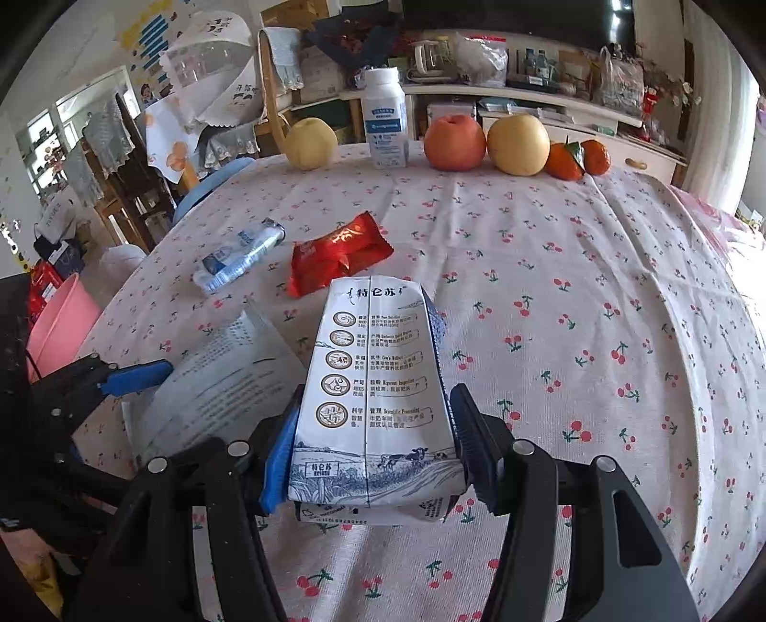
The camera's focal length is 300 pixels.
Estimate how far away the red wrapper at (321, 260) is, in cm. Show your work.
True size ≈ 7.4 cm
Edges: (290, 275), (379, 233)
Size in pixels = √((379 - 290)² + (275 - 233)²) = 98 px
Depth = focal length · true size / size in pixels = 300 · 7.4 / 98 = 22.7 cm
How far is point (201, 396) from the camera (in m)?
0.142
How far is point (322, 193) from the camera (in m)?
0.327
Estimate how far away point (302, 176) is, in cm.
37.7
